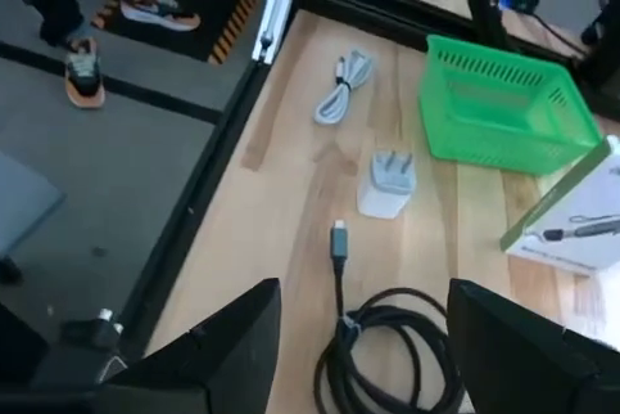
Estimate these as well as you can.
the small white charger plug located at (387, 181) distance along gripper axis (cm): 18.8
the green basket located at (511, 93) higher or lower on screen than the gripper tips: higher
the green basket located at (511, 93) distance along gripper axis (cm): 34.3
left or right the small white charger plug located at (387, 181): right
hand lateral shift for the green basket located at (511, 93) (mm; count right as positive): 168
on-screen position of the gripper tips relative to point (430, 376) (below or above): above
